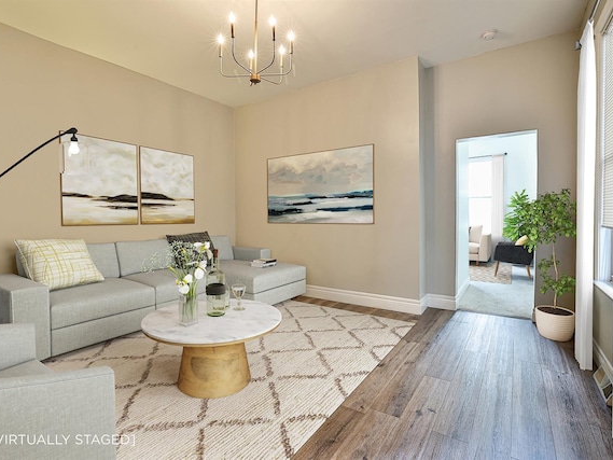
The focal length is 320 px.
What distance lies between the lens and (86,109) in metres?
3.58

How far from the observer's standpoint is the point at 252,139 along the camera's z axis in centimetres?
507

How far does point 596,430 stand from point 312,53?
12.5ft

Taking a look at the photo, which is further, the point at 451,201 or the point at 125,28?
the point at 451,201

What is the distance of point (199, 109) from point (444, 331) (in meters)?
4.32

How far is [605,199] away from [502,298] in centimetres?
223

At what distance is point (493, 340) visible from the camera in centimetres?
291

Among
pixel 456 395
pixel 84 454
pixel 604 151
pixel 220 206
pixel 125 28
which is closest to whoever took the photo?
pixel 84 454

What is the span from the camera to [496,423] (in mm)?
1770

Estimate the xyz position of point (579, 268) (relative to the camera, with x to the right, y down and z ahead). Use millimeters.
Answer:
(2166, 307, 2528)

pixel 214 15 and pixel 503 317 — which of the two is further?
pixel 503 317

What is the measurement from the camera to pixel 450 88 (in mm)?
3771

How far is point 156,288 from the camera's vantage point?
10.4 feet

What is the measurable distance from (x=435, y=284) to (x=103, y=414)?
3602 millimetres

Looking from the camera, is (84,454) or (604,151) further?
(604,151)

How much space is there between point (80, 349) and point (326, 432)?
2289mm

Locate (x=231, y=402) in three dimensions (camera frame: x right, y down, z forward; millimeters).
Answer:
(-460, 1055, 1989)

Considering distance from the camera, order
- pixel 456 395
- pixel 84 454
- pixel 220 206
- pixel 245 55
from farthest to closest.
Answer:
pixel 220 206
pixel 245 55
pixel 456 395
pixel 84 454

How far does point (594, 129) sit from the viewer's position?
2429mm

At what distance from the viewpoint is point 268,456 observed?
1.55m

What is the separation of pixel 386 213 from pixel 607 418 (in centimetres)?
256

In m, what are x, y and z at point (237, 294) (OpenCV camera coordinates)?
(-0.50, 0.47, 2.35)

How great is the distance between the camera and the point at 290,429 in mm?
1744
